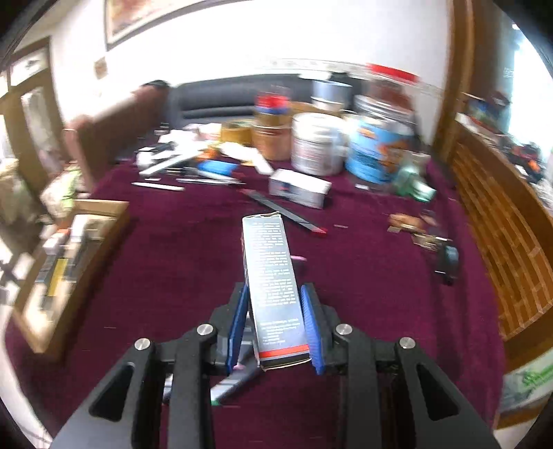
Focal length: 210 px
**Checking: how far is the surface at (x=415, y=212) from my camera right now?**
31 cm

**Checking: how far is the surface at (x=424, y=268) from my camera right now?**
24 cm

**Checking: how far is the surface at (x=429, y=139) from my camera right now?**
124 cm

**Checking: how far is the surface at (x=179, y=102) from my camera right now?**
127 cm

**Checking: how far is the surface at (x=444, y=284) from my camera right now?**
22 cm

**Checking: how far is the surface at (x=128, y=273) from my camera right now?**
25 cm

